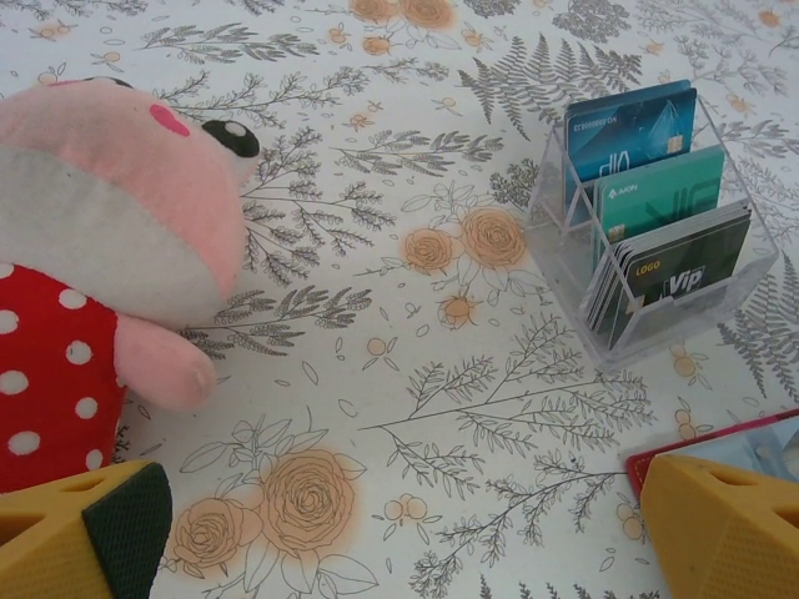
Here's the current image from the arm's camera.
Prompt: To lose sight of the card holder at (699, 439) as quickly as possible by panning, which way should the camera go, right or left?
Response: left

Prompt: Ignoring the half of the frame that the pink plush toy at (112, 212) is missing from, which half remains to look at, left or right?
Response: left

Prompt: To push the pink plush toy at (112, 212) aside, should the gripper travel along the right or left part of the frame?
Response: left

